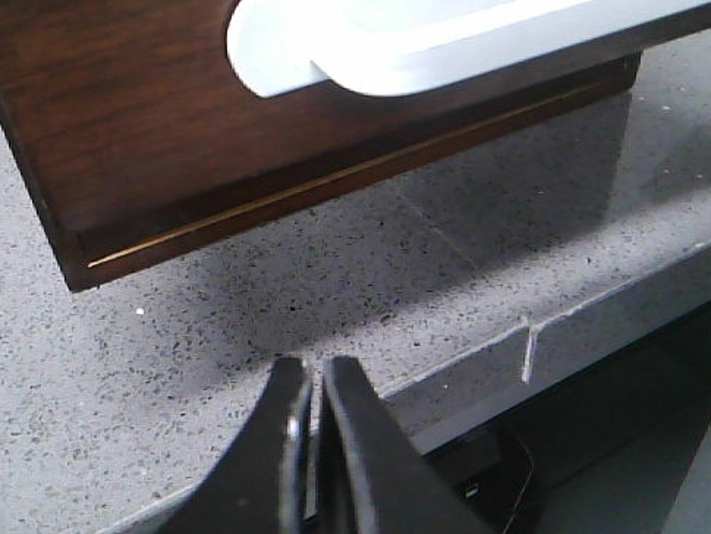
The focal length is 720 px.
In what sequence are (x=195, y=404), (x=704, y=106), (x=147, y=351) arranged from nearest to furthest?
(x=195, y=404), (x=147, y=351), (x=704, y=106)

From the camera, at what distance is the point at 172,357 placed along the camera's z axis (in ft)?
1.058

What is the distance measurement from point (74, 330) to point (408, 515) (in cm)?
29.7

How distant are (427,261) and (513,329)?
0.056 meters

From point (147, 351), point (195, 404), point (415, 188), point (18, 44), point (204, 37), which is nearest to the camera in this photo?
point (18, 44)

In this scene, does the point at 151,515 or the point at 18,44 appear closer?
the point at 18,44

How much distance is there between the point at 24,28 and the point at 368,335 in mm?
204

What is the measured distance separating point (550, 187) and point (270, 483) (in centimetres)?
35.0

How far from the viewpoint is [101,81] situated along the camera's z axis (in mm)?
177

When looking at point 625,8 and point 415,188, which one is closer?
point 625,8

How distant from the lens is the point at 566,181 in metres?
0.404

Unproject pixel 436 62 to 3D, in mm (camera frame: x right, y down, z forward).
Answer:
(20, -51, 179)

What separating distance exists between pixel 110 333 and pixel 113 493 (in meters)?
0.082

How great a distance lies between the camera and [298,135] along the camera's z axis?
215 mm

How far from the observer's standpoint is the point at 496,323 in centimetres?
33.0

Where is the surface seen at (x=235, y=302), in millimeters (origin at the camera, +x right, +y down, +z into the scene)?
(-57, 17, 345)

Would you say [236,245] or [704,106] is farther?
[704,106]

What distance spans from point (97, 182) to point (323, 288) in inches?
6.70

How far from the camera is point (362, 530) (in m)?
0.071

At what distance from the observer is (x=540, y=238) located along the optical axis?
37.1cm

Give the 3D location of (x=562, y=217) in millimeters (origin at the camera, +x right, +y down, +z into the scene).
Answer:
(107, -26, 381)

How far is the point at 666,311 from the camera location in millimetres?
383

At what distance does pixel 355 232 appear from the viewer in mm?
379
